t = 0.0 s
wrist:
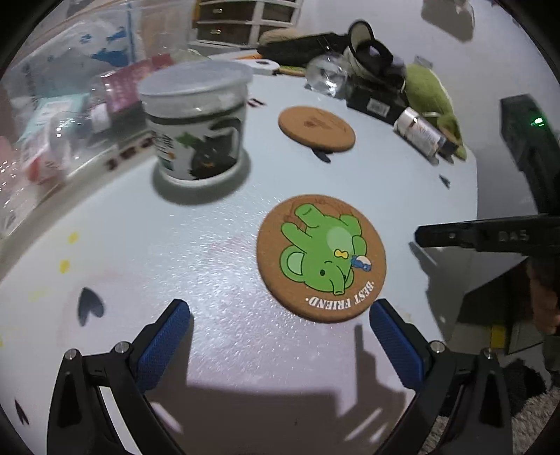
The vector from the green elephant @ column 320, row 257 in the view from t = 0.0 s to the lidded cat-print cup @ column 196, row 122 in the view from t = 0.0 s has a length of 0.122 m.
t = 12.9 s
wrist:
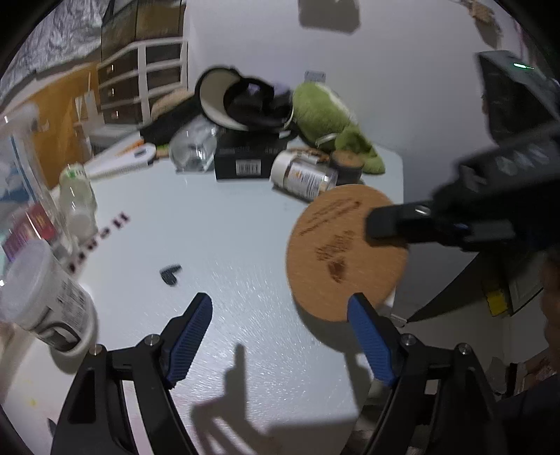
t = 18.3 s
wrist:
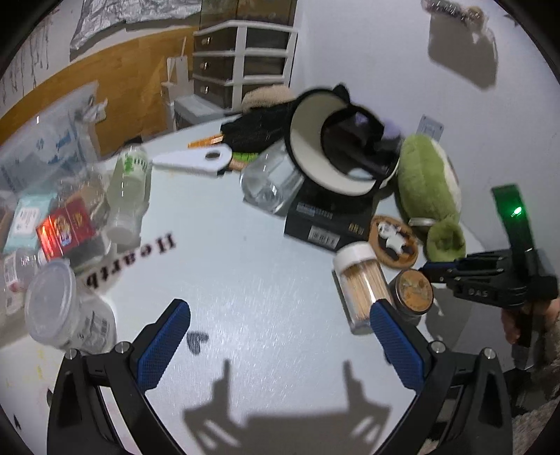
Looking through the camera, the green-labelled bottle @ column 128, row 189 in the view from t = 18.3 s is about 0.244 m away.
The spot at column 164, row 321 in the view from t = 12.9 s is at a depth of 0.163 m.
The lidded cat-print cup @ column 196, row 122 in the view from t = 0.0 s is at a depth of 0.116 m.
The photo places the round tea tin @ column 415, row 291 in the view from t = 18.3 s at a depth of 0.184 m.
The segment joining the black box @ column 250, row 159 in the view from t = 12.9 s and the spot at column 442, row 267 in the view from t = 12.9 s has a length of 0.737 m.
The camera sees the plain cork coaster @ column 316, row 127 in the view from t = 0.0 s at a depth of 0.225 m.
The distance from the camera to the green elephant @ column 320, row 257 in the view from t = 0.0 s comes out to 0.143 m.
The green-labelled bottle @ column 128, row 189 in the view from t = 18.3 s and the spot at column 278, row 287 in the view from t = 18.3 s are 0.247 m apart.
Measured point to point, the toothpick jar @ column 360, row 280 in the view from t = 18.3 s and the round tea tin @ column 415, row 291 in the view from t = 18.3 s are 0.062 m apart.
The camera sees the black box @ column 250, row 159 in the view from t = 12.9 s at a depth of 0.288 m.
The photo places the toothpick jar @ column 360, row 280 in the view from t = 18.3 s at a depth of 0.200 m.
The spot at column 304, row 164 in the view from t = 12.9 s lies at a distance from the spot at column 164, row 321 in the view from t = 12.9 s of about 0.240 m.
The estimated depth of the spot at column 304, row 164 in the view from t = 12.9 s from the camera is 0.264 m.
